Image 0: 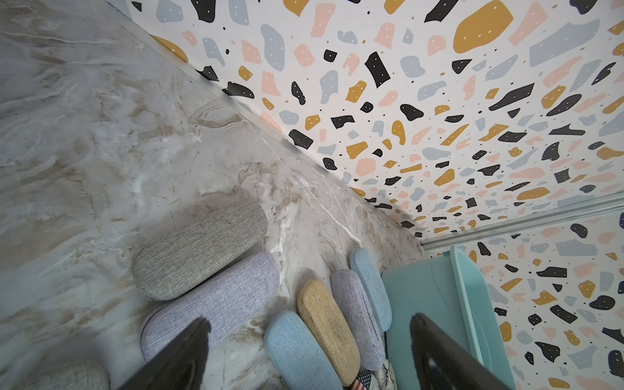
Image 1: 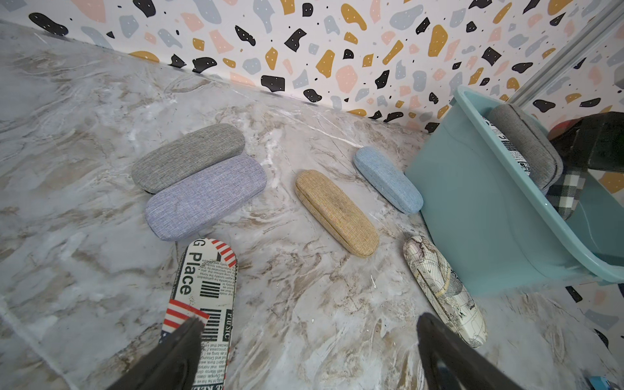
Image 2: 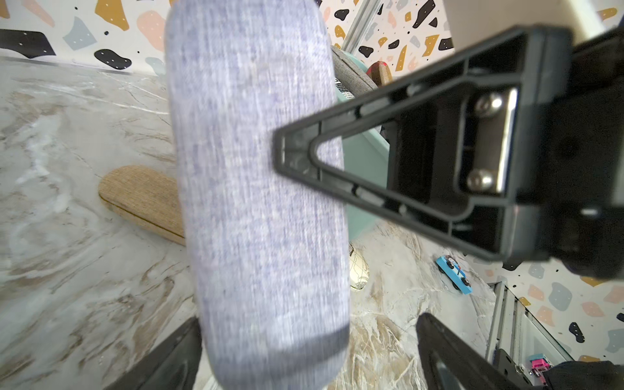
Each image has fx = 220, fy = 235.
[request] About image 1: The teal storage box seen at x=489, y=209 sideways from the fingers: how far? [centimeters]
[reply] right 25.5 centimeters
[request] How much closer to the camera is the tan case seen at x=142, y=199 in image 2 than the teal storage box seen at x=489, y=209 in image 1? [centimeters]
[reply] 7.5 centimeters
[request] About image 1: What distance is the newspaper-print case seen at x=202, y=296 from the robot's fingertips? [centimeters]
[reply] approximately 16.4 centimeters
